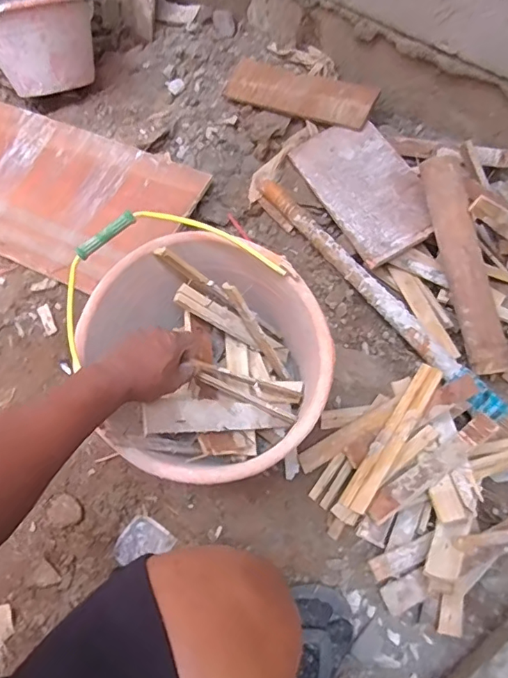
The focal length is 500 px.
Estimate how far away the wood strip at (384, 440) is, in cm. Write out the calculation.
Endpoints: (432, 367), (346, 513)
Real span ≈ 23.1 cm
Span in pixels = √((432 − 346)² + (513 − 367)²) = 169 px
Depth = focal length × real span / span in pixels = 500 × 23.1 / 169 = 68.3 cm
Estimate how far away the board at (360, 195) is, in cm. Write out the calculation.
Endpoints: (326, 128), (414, 246)
Real span ≈ 26.6 cm
Span in pixels = √((414 − 326)² + (246 − 128)²) = 147 px
Depth = focal length × real span / span in pixels = 500 × 26.6 / 147 = 90.5 cm
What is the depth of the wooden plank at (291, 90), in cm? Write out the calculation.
Endpoints: (228, 79), (370, 112)
Real span ≈ 29.6 cm
Span in pixels = √((370 − 228)² + (112 − 79)²) = 146 px
Depth = focal length × real span / span in pixels = 500 × 29.6 / 146 = 101.4 cm
